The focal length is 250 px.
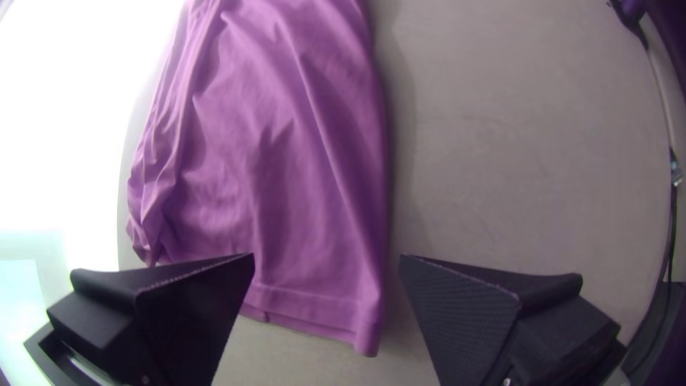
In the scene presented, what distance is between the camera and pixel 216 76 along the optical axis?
0.214m

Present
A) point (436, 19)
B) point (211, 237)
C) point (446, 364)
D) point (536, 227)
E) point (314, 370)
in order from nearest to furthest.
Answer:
point (446, 364), point (536, 227), point (436, 19), point (314, 370), point (211, 237)

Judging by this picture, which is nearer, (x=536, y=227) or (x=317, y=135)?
(x=536, y=227)

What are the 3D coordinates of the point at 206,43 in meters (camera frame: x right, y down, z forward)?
(-0.141, -0.182, 0.223)

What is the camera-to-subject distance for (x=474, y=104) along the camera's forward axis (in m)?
0.121

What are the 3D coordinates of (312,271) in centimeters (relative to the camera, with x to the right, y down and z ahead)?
(-0.9, 5.1, 16.4)

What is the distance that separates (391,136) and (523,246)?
106 mm

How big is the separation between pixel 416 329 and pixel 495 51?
0.188 metres

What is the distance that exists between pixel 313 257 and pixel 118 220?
1.427 ft

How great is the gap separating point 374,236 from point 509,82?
132mm

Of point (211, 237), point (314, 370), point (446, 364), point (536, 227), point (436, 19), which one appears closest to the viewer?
point (446, 364)

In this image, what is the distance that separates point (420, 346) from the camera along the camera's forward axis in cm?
13.0

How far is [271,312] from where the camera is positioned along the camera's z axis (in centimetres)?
17.9

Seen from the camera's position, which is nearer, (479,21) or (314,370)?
(479,21)

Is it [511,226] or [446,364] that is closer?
[446,364]

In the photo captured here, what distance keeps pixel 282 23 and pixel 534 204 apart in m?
0.231

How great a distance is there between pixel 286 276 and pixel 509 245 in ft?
0.495

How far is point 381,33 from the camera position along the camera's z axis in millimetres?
145

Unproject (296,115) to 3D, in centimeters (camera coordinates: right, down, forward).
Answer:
(-2.1, -5.9, 16.8)

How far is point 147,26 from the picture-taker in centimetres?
38.0

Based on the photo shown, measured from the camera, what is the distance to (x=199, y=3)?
0.263m

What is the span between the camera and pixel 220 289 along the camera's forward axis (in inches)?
2.99

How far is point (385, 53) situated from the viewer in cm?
14.4
